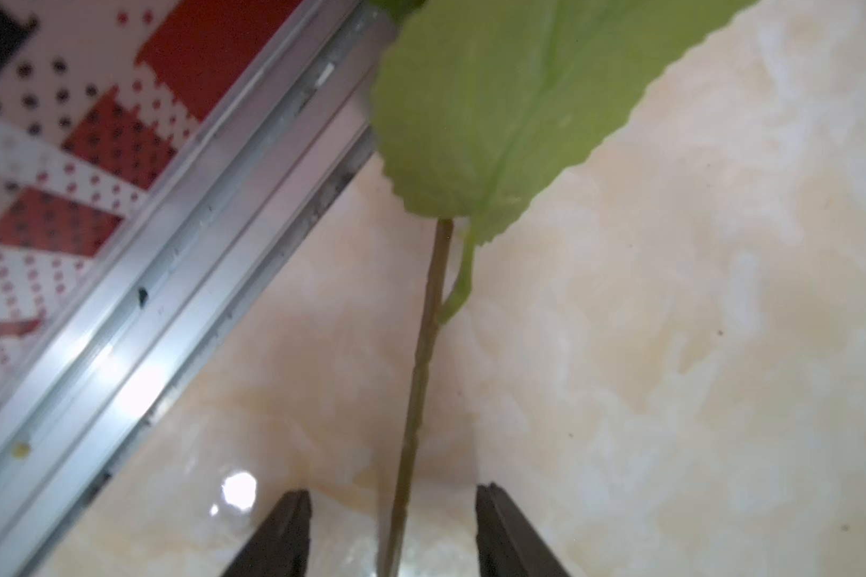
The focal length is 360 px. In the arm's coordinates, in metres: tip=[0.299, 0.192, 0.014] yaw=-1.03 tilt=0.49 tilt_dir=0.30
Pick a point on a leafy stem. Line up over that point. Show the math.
Leafy stem: pixel (395, 513)
Spot straight below the gripper: (389, 494)
Gap right in the image ≈ 0.002 m
Gap up in the image ≈ -0.005 m
Image right, in the arm's axes = (cos(yaw), sin(yaw)) = (cos(-1.03), sin(-1.03)) = (0.515, -0.857)
Image up, in the arm's axes = (-sin(yaw), cos(yaw)) = (0.857, 0.515)
Move = gap right * image right + gap up * image up = 0.002 * (0.515, -0.857) + (-0.005) * (0.857, 0.515) = (-0.003, -0.004) m
Target = tip + move = (0.299, 0.192) + (-0.003, -0.004) = (0.296, 0.188) m
Distance to move = sqrt((-0.003)^2 + (-0.004)^2) = 0.005 m
Lined up to begin with (within 0.02 m)? 0.005 < 0.02, so yes
